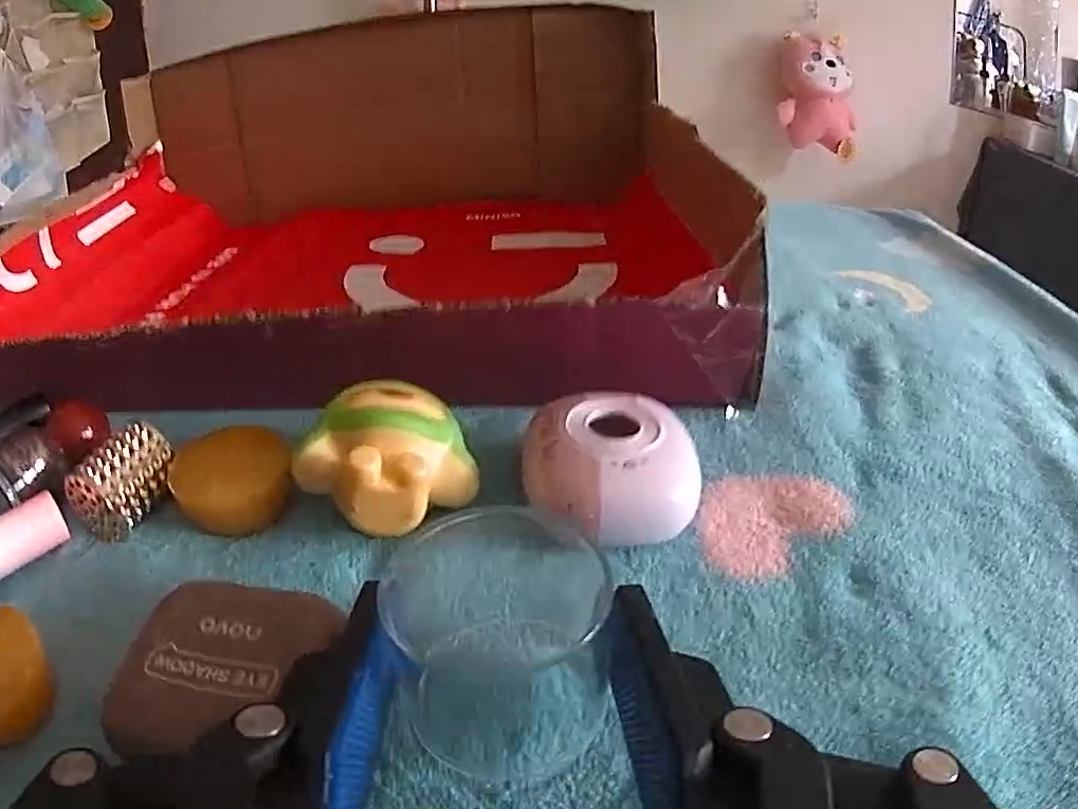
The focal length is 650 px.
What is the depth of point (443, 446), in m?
0.160
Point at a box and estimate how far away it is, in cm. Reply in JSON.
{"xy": [261, 264], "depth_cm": 34.2}
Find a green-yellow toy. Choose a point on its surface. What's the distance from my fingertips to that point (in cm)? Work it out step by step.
Where the fingertips would meet: pixel (506, 616), depth ≈ 12.9 cm
Green-yellow toy: pixel (384, 450), depth ≈ 15.2 cm
Ahead = object depth - fingertip depth = 15.2 - 12.9 = 2.3 cm
Right of the fingertips ≈ -2.9 cm
Down from the fingertips ≈ -3.3 cm
Total distance = √(ahead² + right² + down²) = √(2.3² + (-2.9)² + (-3.3)²) = 5.0 cm
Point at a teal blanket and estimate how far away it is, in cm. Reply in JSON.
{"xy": [966, 532], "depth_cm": 15.0}
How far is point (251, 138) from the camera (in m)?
0.399
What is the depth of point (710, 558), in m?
0.154
